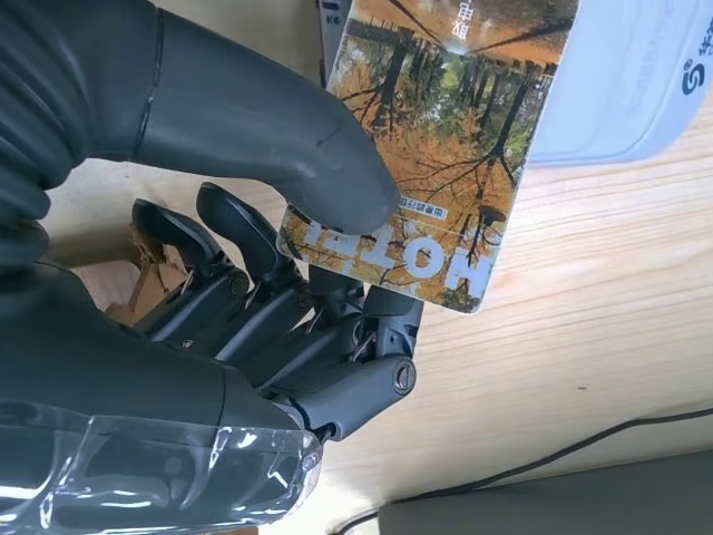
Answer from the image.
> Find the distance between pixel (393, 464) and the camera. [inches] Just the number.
13.8
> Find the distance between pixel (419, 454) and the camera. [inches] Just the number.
13.6
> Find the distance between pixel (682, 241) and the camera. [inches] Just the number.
9.1
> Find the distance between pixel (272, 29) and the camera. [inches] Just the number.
6.8
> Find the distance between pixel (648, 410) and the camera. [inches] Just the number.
13.0
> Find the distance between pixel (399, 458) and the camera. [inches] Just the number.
13.7
